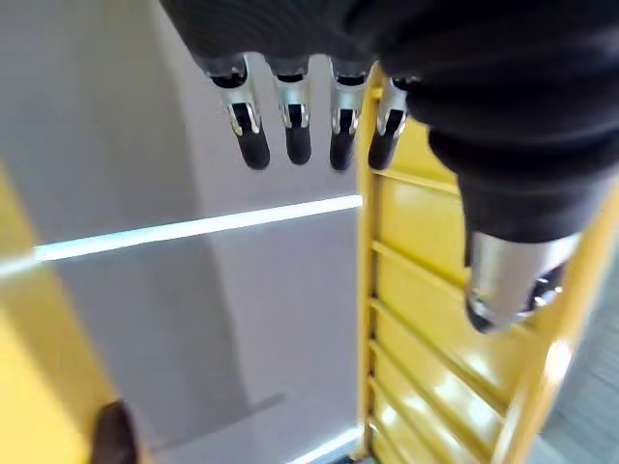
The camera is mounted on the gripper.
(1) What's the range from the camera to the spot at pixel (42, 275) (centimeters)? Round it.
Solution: 17 cm
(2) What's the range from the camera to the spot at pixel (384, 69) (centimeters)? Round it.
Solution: 6 cm
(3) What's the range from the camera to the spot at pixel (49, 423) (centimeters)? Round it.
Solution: 12 cm
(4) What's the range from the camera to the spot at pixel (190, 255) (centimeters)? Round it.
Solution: 71 cm
